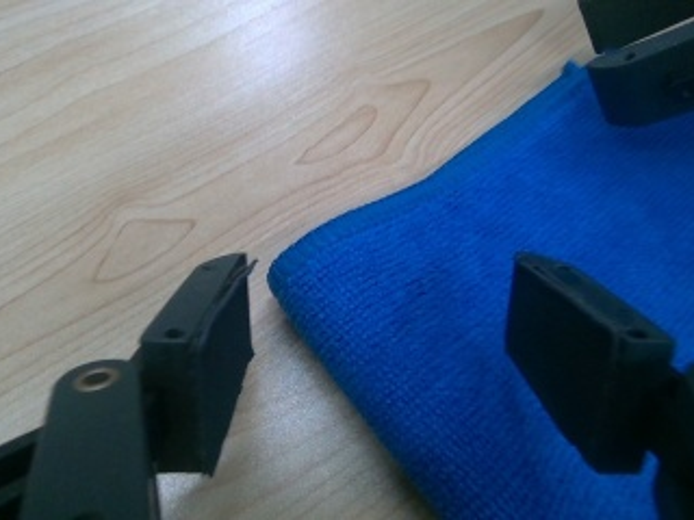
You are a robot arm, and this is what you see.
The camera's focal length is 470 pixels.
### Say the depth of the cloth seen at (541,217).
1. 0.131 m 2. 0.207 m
1

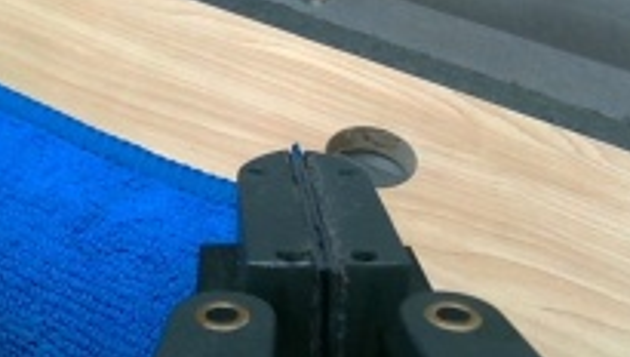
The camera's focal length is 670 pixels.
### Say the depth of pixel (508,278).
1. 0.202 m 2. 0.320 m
2

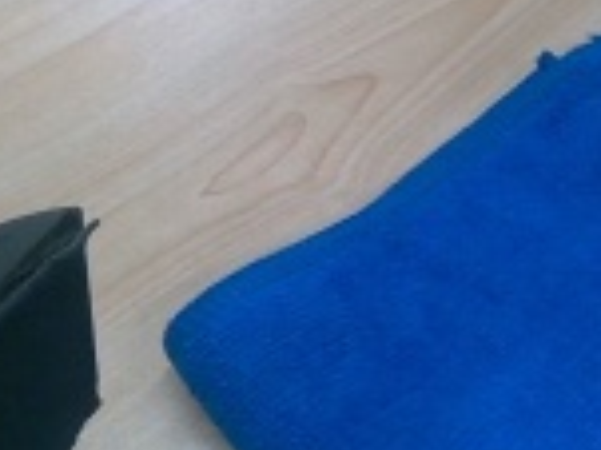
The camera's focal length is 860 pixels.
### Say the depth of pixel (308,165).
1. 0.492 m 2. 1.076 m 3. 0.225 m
3

